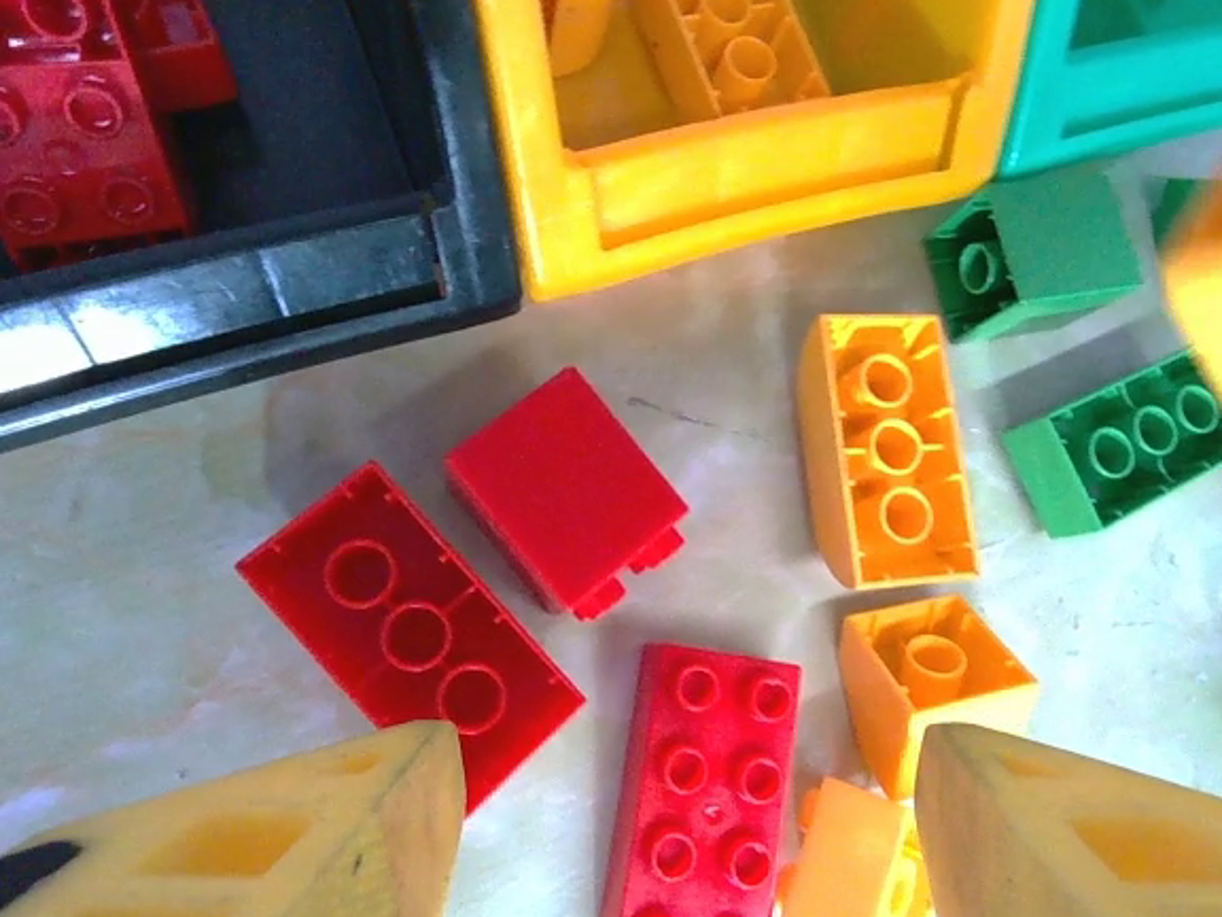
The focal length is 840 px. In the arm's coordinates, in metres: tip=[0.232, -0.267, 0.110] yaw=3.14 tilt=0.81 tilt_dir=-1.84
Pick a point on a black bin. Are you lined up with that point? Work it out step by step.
Black bin: at (257, 285)
Going straight down, the gripper lands at: (589, 696)
Offset right in the image ≈ -0.066 m
Offset up in the image ≈ 0.070 m
Image right, in the arm's axes = (cos(yaw), sin(yaw)) = (cos(3.14), sin(3.14)) = (-1.000, 0.002)
Image up, in the arm's axes = (-sin(yaw), cos(yaw)) = (-0.002, -1.000)
Move = offset right × image right + offset up × image up = -0.066 × (-1.000, 0.002) + 0.070 × (-0.002, -1.000) = (0.066, -0.070) m
Target = tip + move = (0.232, -0.267) + (0.066, -0.070) = (0.298, -0.337) m
Length of the move = √(0.066² + (-0.070)²) = 0.096 m
Lined up (within 0.02 m)? 0.096 ≥ 0.02, so no
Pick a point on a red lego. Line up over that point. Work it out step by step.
Red lego: at (701, 803)
Going straight down, the gripper lands at: (589, 696)
Offset right in the image ≈ 0.024 m
Offset up in the image ≈ -0.020 m
Image right, in the arm's axes = (cos(yaw), sin(yaw)) = (cos(3.14), sin(3.14)) = (-1.000, 0.002)
Image up, in the arm's axes = (-sin(yaw), cos(yaw)) = (-0.002, -1.000)
Move = offset right × image right + offset up × image up = 0.024 × (-1.000, 0.002) + (-0.020) × (-0.002, -1.000) = (-0.024, 0.020) m
Target = tip + move = (0.232, -0.267) + (-0.024, 0.020) = (0.208, -0.247) m
Length of the move = √((-0.024)² + 0.020²) = 0.031 m
Lined up to begin with (within 0.02 m)? 0.031 ≥ 0.02, so no
